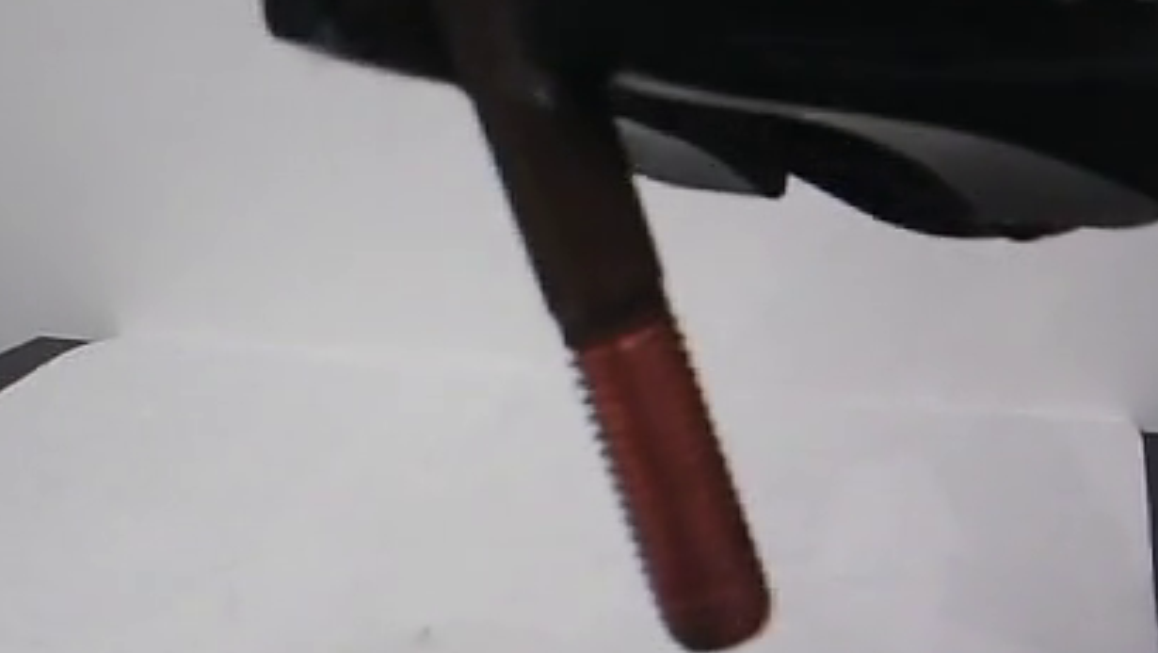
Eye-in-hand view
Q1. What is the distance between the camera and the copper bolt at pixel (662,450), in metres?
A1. 0.111 metres

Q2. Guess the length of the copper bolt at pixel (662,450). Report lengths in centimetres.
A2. 2.8 centimetres

